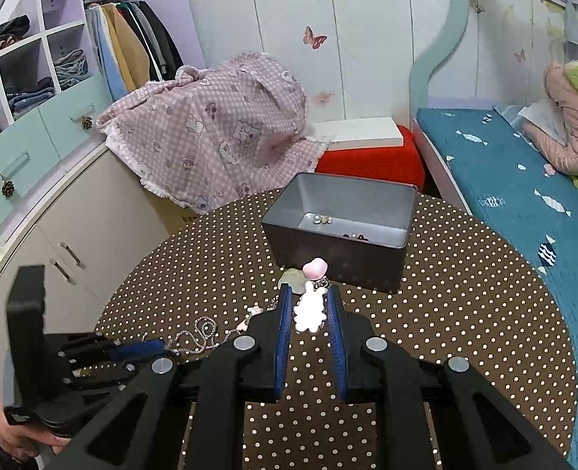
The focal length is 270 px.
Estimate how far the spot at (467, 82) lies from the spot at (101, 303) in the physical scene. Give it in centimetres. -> approximately 203.2 cm
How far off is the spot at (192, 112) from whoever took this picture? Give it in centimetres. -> approximately 72.7 cm
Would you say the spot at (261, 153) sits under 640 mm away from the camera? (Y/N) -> N
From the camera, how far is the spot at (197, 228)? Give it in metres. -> approximately 0.397 m
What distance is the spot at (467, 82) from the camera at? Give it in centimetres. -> approximately 107.0 cm
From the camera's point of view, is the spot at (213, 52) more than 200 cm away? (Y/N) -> N
